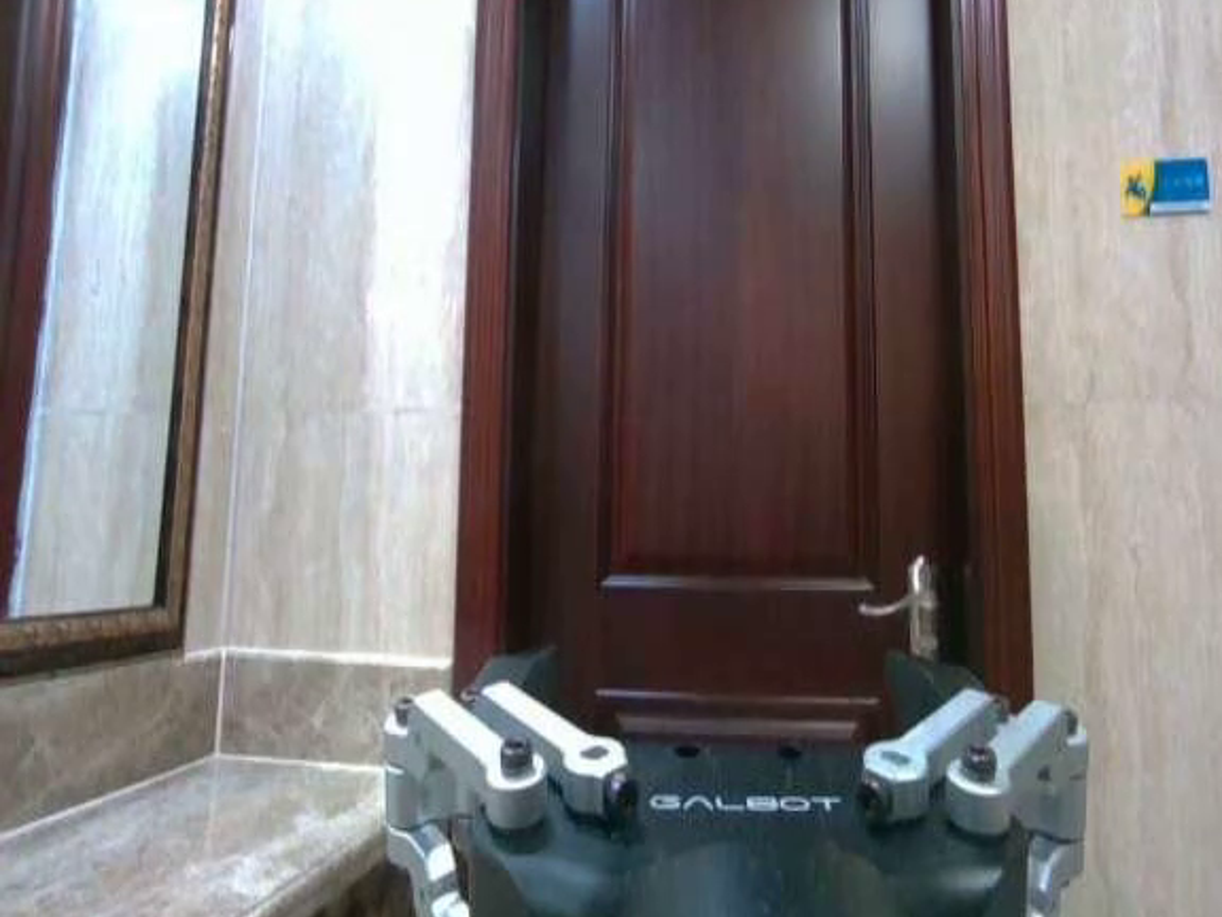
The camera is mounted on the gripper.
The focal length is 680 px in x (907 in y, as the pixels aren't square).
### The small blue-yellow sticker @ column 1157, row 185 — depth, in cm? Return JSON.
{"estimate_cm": 100.5}

